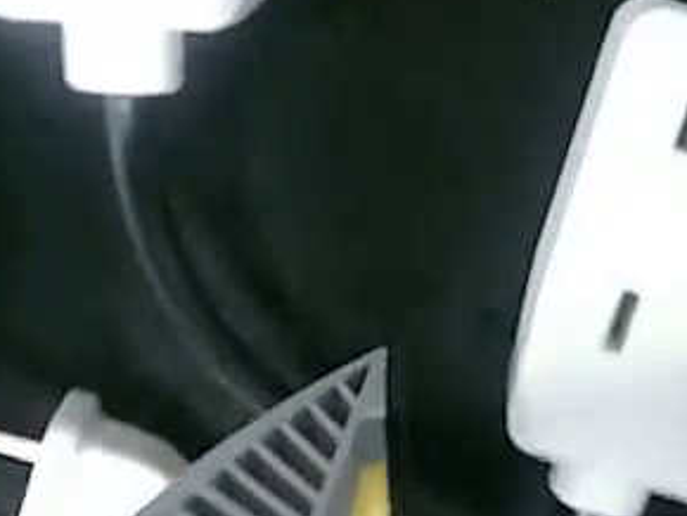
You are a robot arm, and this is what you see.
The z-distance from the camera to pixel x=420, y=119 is 12.3 centimetres.
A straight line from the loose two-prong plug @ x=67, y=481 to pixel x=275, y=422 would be 2.9 centimetres long.
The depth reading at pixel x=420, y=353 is 13.1 centimetres.
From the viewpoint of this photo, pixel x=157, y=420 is 13.9 centimetres away.
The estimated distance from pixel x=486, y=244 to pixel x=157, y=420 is 4.7 centimetres.
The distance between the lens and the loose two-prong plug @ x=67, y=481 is 12.8 centimetres.
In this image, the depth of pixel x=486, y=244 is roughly 12.6 centimetres.
